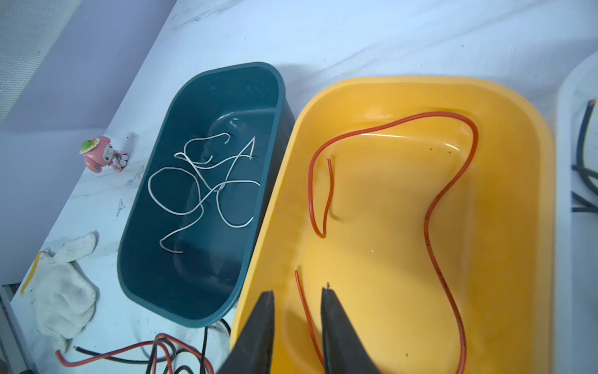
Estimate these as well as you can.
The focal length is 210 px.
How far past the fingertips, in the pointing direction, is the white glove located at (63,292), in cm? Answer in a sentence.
Counting only the direction the gripper points, the white glove located at (63,292) is ahead of the jaw tips by 15.2 centimeters.
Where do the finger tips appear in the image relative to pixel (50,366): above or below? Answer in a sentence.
The finger tips appear above pixel (50,366) in the image.
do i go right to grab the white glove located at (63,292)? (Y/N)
N
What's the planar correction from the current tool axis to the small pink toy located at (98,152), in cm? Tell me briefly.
Move the gripper 31.6 centimeters left and 2.8 centimeters down.
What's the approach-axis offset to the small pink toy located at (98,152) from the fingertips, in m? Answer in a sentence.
The fingertips would draw level with the small pink toy located at (98,152) after a forward move of 0.265 meters.
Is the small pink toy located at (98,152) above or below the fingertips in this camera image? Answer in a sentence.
In the camera image, the small pink toy located at (98,152) is above the fingertips.
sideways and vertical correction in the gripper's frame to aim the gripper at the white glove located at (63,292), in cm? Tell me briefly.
Go 34.5 centimeters left and 19.5 centimeters down.
